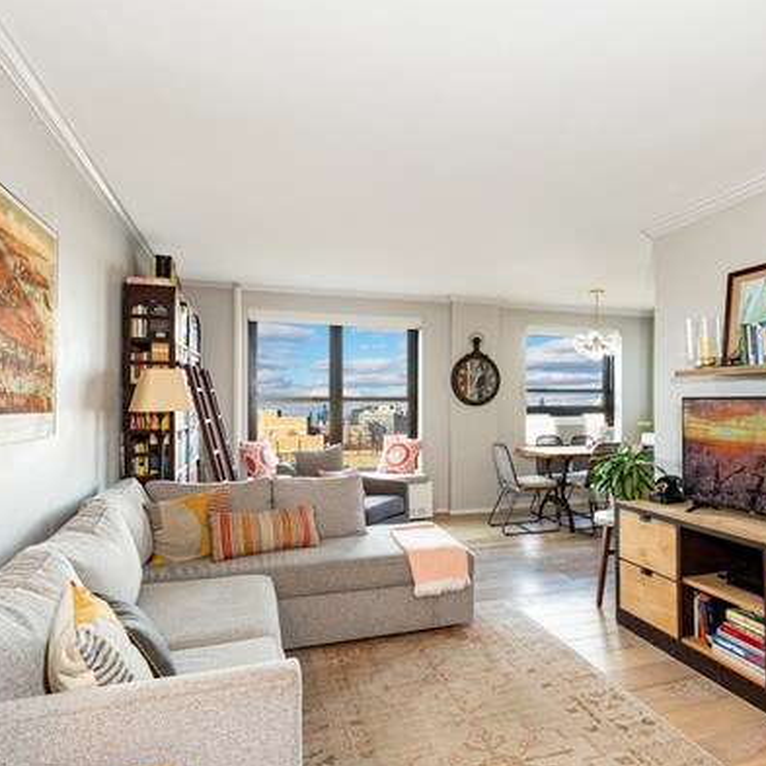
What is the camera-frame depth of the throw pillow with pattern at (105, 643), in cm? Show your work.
Edge pixels: (73, 580), (73, 690)
Real size across the line of sight ≈ 24.8 cm
Size in pixels = 690 − 580 = 110 px
Focal length ≈ 580 px
Distance from the camera = focal length × real size ÷ size in pixels = 580 × 24.8 ÷ 110 = 130.8 cm
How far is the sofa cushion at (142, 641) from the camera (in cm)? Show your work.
Edge pixels: (119, 599), (171, 676)
Real size across the line of sight ≈ 25.3 cm
Size in pixels = √((171 − 119)² + (676 − 599)²) = 93 px
Distance from the camera = focal length × real size ÷ size in pixels = 580 × 25.3 ÷ 93 = 157.8 cm
